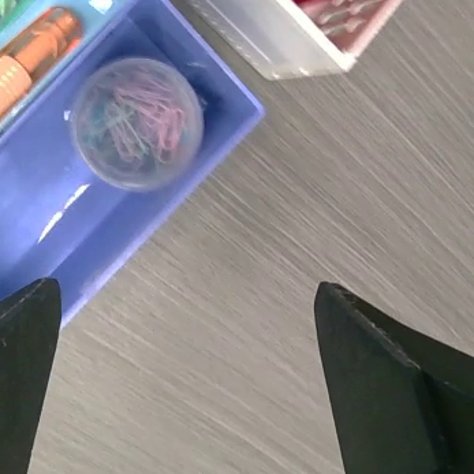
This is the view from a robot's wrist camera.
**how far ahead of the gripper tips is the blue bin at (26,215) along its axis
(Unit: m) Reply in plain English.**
In the pointing direction, the distance still to close between the jaws and the blue bin at (26,215) is 0.107 m.

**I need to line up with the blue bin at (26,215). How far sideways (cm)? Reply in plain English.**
The side offset from the fingertips to the blue bin at (26,215) works out to 8.8 cm to the left.

